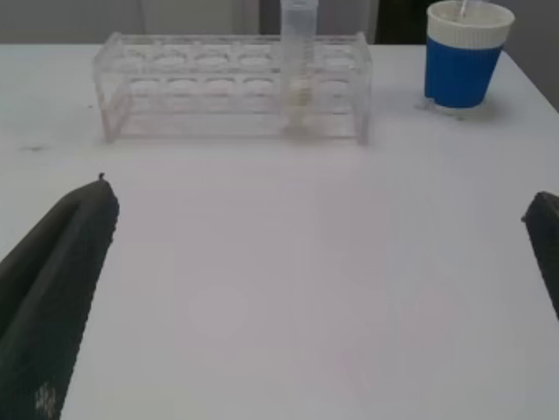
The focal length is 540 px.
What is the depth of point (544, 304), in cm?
33.1
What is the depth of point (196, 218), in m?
0.400
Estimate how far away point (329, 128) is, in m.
0.490
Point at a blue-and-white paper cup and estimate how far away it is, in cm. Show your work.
Position in the image: (466, 42)
Edges: (466, 107), (471, 9)
Size in the image = sqrt((471 - 466)^2 + (107 - 9)^2) = 98 px
Real size ≈ 9.0 cm
Depth = focal length * real size / size in the image = 540 * 9.0 / 98 = 49.6 cm
